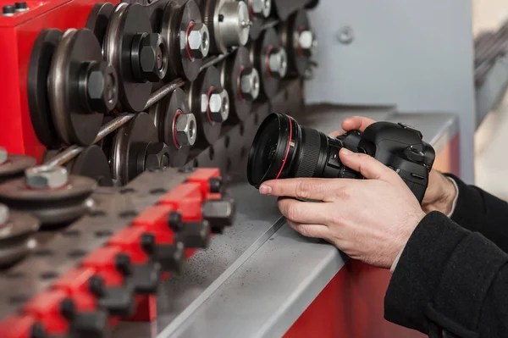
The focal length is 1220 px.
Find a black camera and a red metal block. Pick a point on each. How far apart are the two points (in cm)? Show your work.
Black camera: pixel (323, 152), depth ≈ 140.5 cm
Red metal block: pixel (185, 201), depth ≈ 108.9 cm
Offset across the image ≈ 14.9 cm
Depth offset = 140.5 − 108.9 = 31.6 cm
Total distance = √(offset across the image² + depth offset²) = √(14.9² + 31.6²) = 34.9 cm
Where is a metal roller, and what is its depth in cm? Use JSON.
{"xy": [69, 87], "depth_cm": 120.0}
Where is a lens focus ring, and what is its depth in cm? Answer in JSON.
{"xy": [308, 152], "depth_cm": 139.5}
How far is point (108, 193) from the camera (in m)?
1.106
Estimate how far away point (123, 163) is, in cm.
136.0
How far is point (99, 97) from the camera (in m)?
1.212
